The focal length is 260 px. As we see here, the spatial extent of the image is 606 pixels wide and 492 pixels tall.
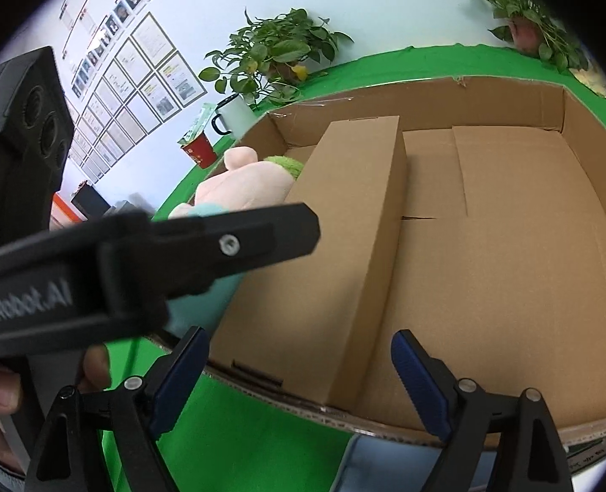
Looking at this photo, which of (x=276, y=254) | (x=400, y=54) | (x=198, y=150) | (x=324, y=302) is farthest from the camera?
(x=400, y=54)

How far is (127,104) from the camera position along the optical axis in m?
1.272

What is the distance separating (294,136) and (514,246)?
1.129 feet

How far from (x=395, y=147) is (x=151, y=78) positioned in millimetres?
1577

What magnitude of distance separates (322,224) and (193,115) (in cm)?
147.9

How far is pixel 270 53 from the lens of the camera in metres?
0.652

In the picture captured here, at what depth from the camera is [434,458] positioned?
9.7 cm

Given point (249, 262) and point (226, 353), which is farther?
point (226, 353)

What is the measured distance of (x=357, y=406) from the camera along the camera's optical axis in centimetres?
13.6

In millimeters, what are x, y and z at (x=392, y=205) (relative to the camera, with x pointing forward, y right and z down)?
(183, 66, -30)

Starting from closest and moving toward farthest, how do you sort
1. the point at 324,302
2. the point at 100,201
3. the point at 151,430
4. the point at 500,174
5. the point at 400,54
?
the point at 151,430 → the point at 324,302 → the point at 500,174 → the point at 400,54 → the point at 100,201

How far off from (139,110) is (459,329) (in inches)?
75.15

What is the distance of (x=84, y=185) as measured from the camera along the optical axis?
227.0 cm

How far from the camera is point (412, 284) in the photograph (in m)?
0.179

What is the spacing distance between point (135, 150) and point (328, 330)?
2177mm

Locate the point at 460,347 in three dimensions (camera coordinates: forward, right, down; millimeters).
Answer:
(135, 101, 63)

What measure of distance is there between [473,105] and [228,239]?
13.39 inches

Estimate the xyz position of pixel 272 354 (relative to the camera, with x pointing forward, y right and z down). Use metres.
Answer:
(0.122, -0.015, 0.055)

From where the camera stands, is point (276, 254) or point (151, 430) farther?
point (276, 254)

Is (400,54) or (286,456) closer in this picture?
(286,456)

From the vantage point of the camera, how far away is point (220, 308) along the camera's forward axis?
0.160 m

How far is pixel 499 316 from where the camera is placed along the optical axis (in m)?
0.133

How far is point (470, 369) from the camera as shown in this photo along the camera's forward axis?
0.123 meters
